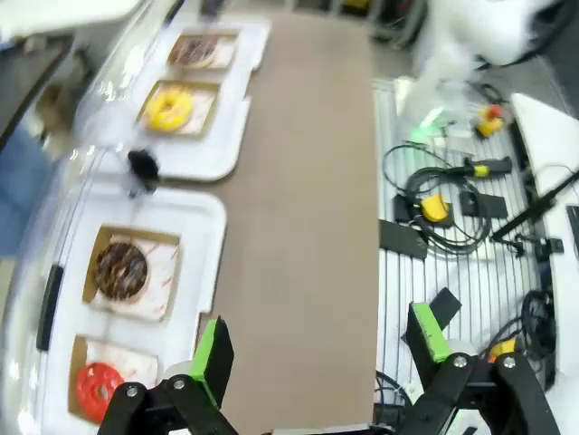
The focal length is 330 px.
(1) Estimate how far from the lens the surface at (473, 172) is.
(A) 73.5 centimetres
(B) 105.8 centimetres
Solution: A
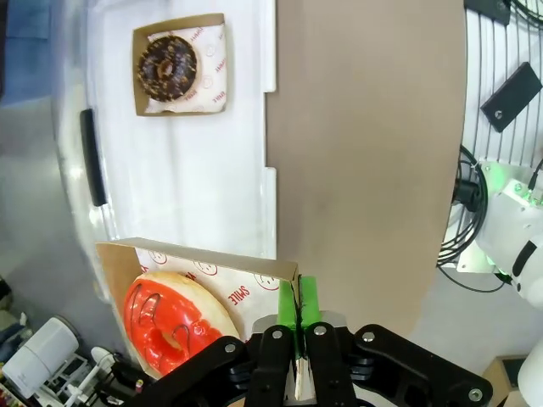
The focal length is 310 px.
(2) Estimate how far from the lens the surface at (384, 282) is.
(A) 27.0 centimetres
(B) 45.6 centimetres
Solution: B
